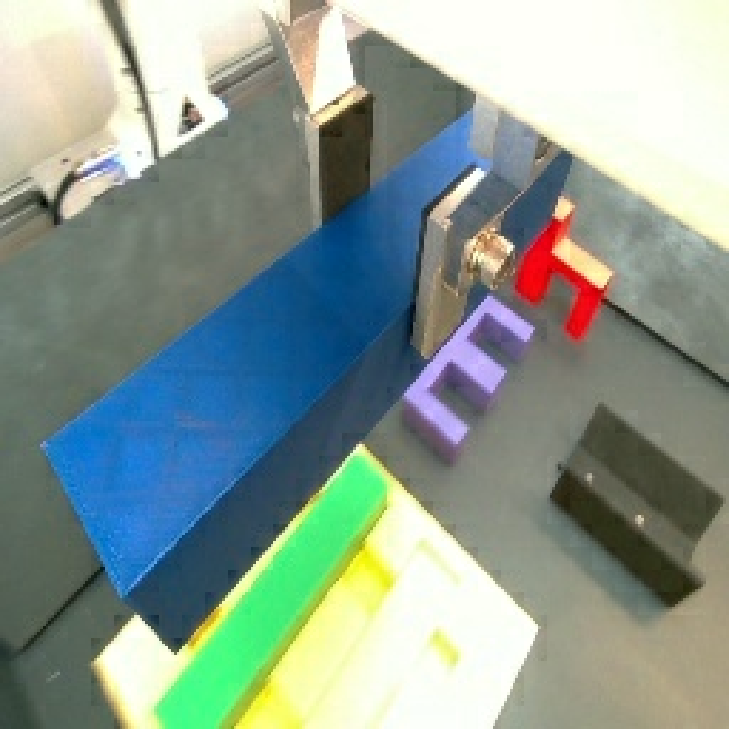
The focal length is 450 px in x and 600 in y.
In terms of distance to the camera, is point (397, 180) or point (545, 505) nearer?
point (397, 180)

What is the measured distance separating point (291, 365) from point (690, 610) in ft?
1.43

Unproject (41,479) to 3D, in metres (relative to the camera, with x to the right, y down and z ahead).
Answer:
(-0.266, 0.071, 0.373)

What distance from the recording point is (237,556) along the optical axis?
127 millimetres

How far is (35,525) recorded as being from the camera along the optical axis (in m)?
0.37

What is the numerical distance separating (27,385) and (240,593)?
0.22 meters

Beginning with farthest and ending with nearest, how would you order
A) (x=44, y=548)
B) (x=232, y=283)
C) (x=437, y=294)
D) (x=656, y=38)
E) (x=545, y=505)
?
(x=232, y=283)
(x=545, y=505)
(x=44, y=548)
(x=437, y=294)
(x=656, y=38)

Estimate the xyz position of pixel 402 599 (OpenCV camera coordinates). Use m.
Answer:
(0.036, 0.133, 0.341)

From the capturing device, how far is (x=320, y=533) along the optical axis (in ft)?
1.10

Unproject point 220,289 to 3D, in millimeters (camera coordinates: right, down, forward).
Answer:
(-139, -61, 458)

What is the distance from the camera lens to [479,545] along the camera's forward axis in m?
0.42

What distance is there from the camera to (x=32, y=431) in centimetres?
37.0

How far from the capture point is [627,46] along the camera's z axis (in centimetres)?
5.9

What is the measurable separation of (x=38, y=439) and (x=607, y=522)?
0.50m

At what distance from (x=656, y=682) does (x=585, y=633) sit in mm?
57

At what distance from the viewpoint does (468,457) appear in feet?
1.51

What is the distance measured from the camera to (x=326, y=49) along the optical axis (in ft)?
0.46

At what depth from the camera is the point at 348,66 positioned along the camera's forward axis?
5.80 inches

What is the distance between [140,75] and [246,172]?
0.16 metres

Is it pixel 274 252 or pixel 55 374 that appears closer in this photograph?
pixel 55 374

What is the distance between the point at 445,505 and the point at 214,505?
35.6cm

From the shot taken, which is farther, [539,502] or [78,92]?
[78,92]

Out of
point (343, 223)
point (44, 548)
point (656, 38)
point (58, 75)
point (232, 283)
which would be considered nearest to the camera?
point (656, 38)
